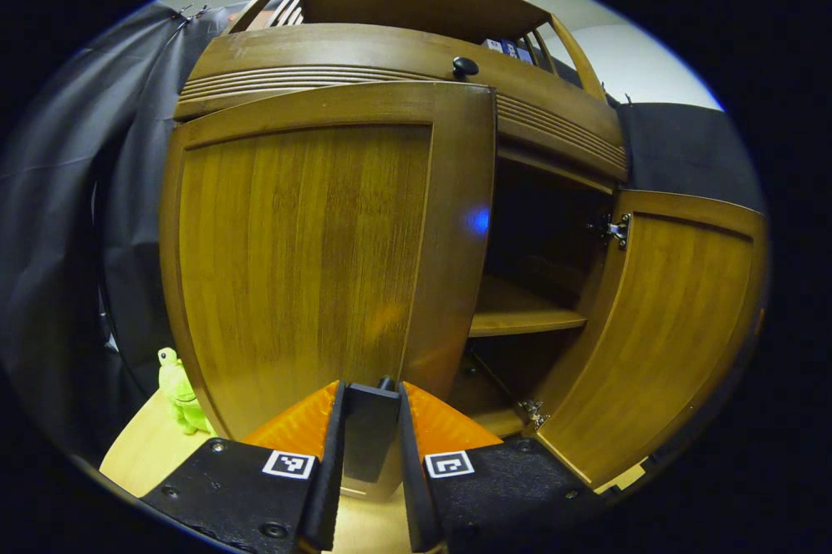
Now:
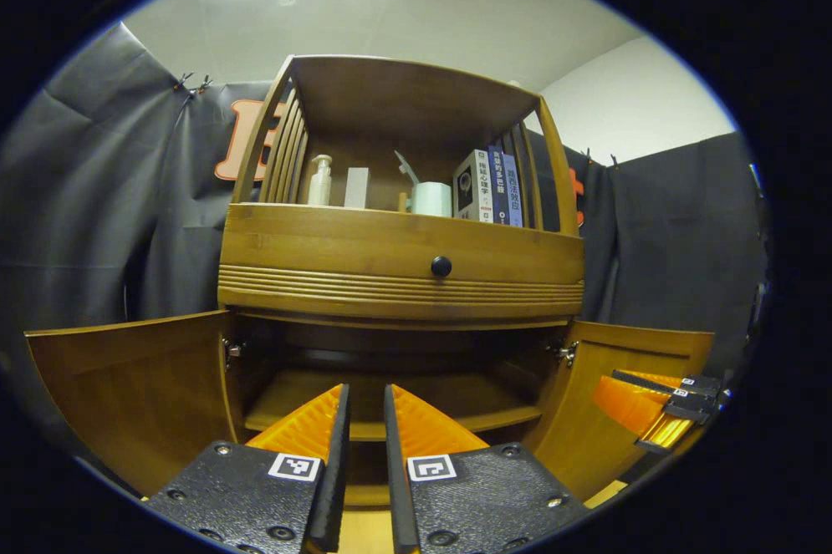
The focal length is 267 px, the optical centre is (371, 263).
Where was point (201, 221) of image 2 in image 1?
hidden
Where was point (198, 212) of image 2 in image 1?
hidden
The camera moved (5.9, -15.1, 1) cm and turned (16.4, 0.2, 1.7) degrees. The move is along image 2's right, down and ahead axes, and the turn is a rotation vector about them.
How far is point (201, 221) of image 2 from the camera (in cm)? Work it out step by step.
Match in image 1: hidden, so can't triangulate
Depth ≈ 63.8 cm
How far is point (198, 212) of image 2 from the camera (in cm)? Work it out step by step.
Match in image 1: hidden, so can't triangulate
Depth ≈ 63.8 cm
